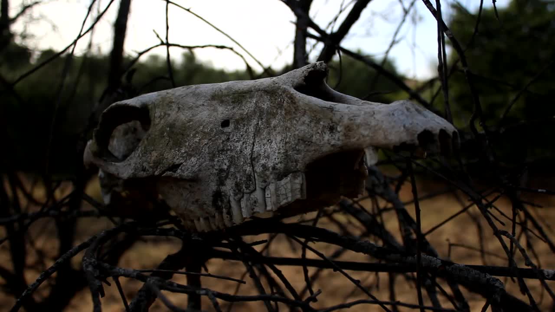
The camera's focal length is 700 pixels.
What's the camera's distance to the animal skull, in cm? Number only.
70.6
